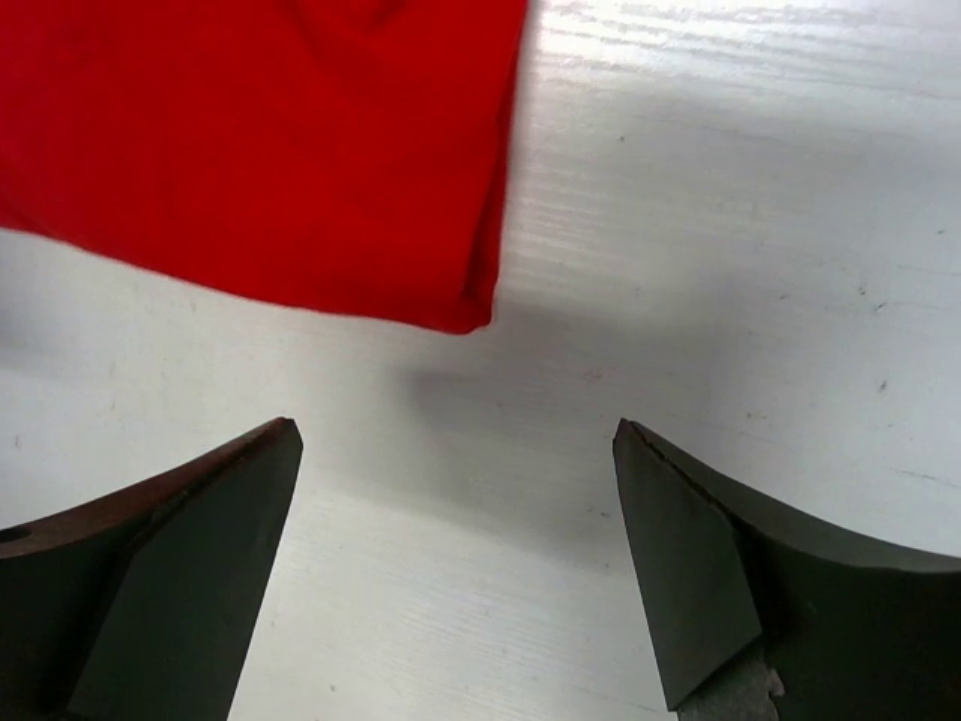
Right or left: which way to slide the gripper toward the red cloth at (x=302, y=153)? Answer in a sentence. Horizontally, the red cloth is offset from the gripper to the left.
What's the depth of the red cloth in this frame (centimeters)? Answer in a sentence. The z-distance from the camera to the red cloth is 16.8 cm.
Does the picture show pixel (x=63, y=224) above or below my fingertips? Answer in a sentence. Pixel (x=63, y=224) appears above the fingertips in the picture.
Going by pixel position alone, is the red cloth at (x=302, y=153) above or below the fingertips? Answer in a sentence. In the photo, the red cloth at (x=302, y=153) is above the fingertips.
